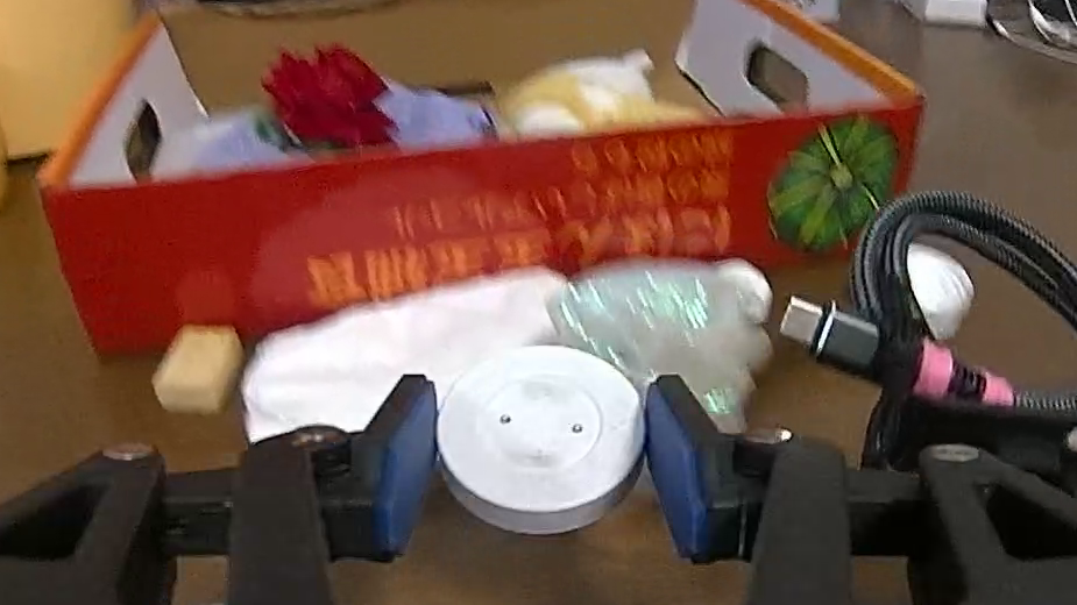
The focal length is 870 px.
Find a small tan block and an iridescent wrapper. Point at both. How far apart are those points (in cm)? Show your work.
Small tan block: pixel (196, 369), depth ≈ 26.8 cm
Iridescent wrapper: pixel (635, 312), depth ≈ 22.3 cm
Offset across the image ≈ 14.2 cm
Depth offset = 26.8 - 22.3 = 4.5 cm
Total distance = √(offset across the image² + depth offset²) = √(14.2² + 4.5²) = 14.9 cm
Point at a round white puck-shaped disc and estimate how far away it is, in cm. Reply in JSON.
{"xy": [540, 457], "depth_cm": 13.8}
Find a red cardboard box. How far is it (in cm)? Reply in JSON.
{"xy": [493, 236], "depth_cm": 29.8}
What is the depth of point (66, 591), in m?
0.062
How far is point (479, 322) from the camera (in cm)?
27.9
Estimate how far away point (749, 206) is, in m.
0.319
